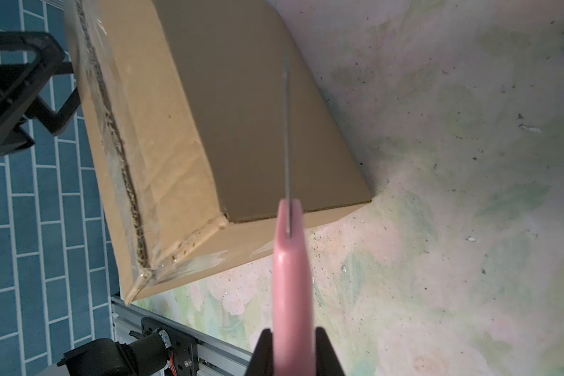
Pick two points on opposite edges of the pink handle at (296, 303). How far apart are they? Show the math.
Physical size ~ 1.1 cm
Edge pixels: (272, 304), (312, 303)
Size in the image = sqrt((312 - 272)**2 + (304 - 303)**2) = 40 px
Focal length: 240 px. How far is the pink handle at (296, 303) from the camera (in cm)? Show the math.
Depth = focal length * physical size / size in the image = 240 * 1.1 / 40 = 6.6 cm
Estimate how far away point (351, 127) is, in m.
0.24
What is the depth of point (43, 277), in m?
0.56
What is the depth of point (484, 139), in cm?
17.7
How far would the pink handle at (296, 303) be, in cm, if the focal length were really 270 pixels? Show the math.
Depth = focal length * physical size / size in the image = 270 * 1.1 / 40 = 7.4 cm
